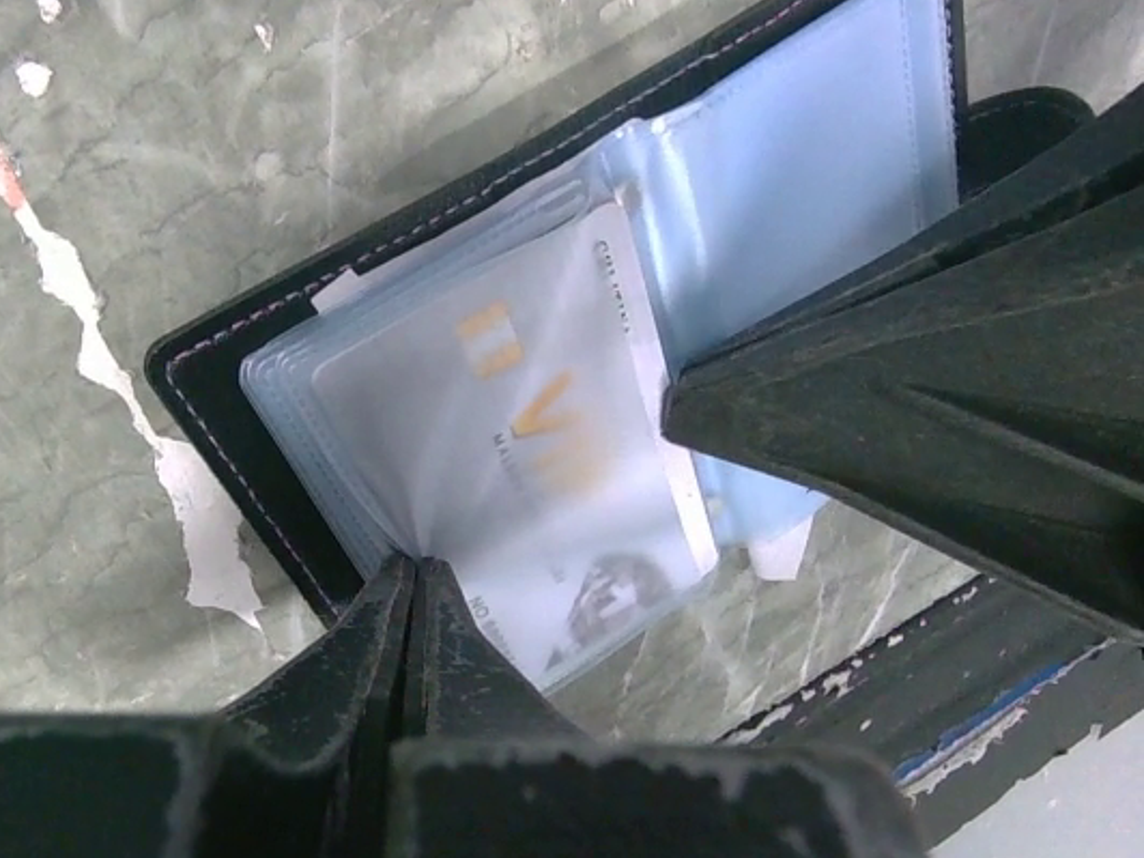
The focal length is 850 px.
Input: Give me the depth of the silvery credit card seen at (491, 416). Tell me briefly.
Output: Somewhere near 13.9 cm.
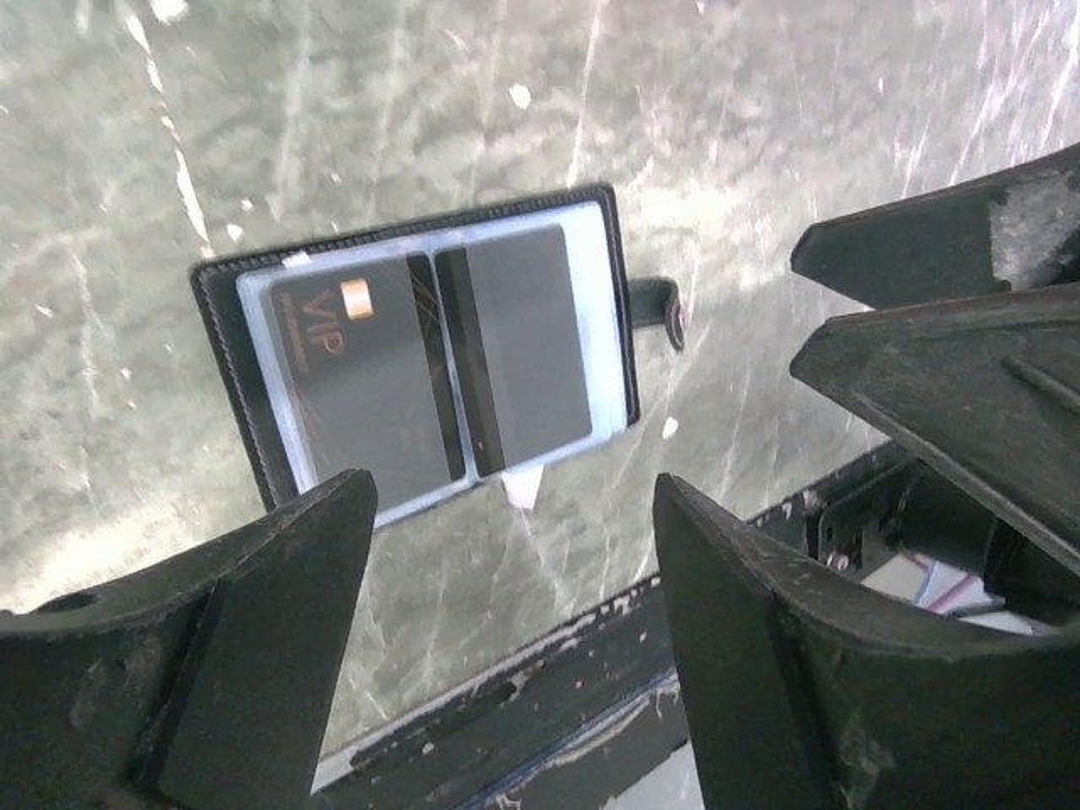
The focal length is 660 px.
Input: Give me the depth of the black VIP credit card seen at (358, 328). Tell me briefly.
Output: Somewhere near 21.5 cm.
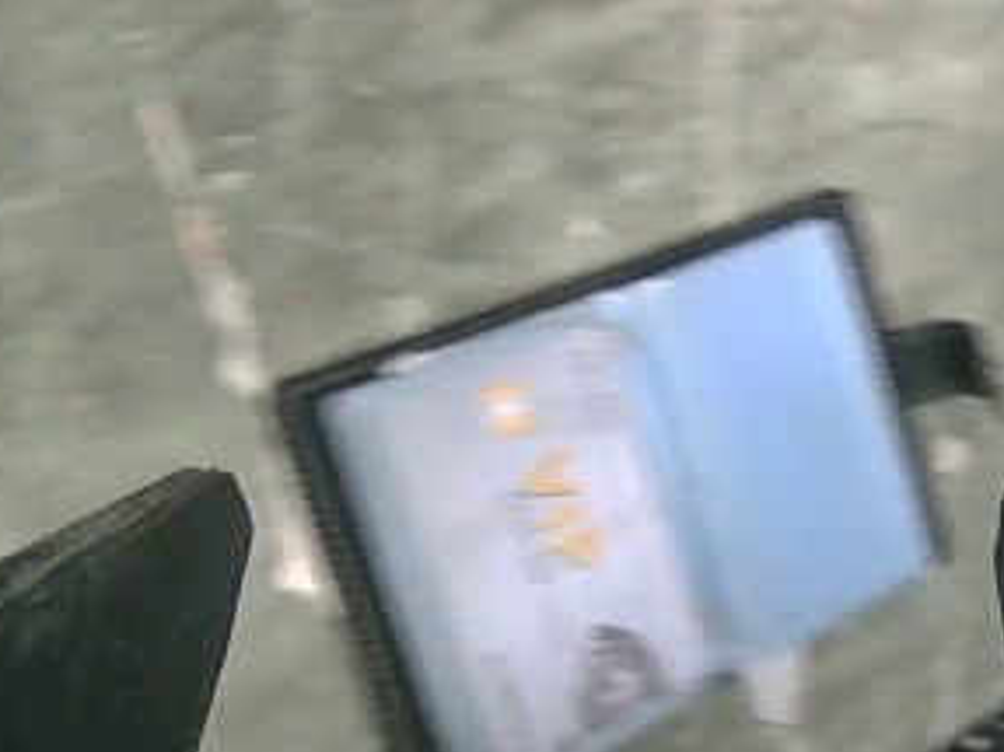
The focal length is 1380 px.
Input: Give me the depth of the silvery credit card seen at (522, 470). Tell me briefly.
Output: Somewhere near 29.5 cm.
